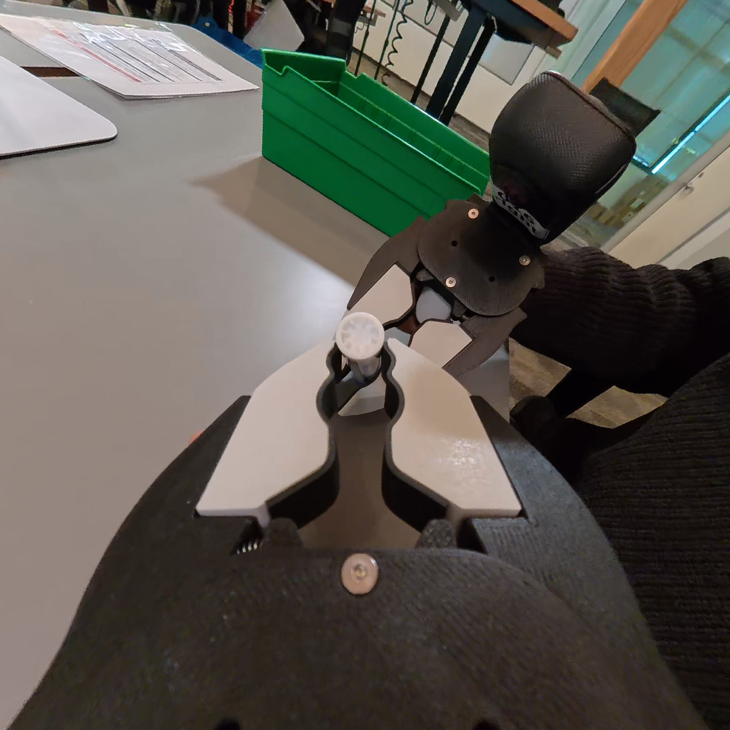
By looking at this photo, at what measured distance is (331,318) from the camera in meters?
0.275

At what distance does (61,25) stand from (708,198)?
3.950m

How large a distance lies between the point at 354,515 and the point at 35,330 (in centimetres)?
21.2

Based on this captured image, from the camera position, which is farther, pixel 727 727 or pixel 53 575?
pixel 727 727

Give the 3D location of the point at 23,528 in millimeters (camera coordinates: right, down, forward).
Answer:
(-142, 68, 128)

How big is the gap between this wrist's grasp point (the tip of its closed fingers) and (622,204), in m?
5.426

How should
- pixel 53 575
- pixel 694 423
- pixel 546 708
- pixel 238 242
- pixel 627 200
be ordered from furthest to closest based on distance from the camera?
pixel 627 200 → pixel 238 242 → pixel 694 423 → pixel 53 575 → pixel 546 708

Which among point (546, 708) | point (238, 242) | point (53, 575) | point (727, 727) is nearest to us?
point (546, 708)

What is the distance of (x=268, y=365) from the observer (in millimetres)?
220

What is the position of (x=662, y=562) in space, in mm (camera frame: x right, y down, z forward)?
(179, 119, 184)

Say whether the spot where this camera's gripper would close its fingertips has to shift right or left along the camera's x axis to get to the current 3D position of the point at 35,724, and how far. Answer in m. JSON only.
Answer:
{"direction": "left", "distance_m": 0.040}

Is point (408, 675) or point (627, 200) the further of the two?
point (627, 200)

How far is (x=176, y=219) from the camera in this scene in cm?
27.2

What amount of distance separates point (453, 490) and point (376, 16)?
5481 mm

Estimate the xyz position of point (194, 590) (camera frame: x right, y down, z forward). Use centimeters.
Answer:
(-2.7, 3.5, 4.8)

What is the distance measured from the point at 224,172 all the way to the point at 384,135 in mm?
183

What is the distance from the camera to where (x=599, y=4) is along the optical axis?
395.8 centimetres

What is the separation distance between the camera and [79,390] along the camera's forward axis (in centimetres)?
16.5

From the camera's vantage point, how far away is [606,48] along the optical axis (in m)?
4.121

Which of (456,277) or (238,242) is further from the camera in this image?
(238,242)

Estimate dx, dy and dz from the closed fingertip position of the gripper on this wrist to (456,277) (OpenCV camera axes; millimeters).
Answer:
(54, -42, 33)

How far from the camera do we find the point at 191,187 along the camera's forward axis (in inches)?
12.11

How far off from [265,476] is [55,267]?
24.1 centimetres

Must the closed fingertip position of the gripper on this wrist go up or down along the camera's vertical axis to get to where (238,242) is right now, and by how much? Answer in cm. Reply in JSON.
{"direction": "up", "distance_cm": 10.6}

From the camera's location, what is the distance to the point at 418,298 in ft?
0.681

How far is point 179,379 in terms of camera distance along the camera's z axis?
189mm

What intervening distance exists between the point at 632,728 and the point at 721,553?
223 millimetres
